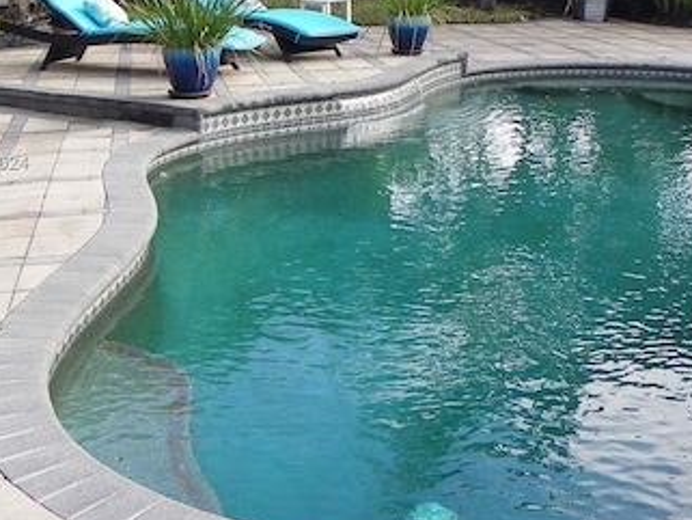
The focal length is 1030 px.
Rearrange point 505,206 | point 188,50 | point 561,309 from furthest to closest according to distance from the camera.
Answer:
point 188,50, point 505,206, point 561,309

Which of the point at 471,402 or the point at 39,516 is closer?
the point at 39,516

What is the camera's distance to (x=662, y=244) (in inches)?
211

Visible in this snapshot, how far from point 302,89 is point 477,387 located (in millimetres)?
4371

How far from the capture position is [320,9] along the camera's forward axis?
430 inches

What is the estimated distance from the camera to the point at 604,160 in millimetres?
7125

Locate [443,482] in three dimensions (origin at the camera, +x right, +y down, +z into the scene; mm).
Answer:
(308, 692, 3306)

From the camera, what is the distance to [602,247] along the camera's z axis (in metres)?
5.35

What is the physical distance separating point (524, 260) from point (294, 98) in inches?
122

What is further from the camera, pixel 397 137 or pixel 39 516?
pixel 397 137

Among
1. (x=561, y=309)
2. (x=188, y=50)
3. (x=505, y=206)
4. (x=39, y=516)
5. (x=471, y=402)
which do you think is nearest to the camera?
(x=39, y=516)

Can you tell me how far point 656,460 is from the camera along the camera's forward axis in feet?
11.1

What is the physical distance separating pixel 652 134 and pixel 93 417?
5.56 meters

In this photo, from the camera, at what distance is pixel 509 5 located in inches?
568

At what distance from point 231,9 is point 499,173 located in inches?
92.7

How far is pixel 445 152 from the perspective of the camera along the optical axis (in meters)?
7.31

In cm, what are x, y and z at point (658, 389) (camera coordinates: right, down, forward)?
(117, 49, 385)

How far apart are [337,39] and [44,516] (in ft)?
23.3

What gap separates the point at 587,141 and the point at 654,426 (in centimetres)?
443

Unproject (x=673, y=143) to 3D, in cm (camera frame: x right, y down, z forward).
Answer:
(248, -88, 763)

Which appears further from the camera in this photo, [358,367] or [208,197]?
[208,197]

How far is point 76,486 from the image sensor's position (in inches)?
111

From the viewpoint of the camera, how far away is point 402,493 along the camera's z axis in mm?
3263
